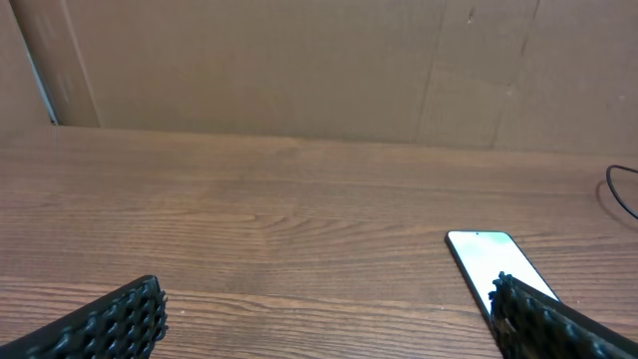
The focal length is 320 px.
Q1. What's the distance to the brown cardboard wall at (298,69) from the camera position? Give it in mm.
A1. 569 mm

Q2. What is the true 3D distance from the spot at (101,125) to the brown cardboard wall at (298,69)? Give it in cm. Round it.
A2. 43 cm

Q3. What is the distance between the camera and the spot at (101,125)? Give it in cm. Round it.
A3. 66 cm

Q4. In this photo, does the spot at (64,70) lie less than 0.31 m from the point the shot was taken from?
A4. no

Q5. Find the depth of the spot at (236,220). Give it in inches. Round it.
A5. 16 in

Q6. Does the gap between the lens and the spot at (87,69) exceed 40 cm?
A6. yes

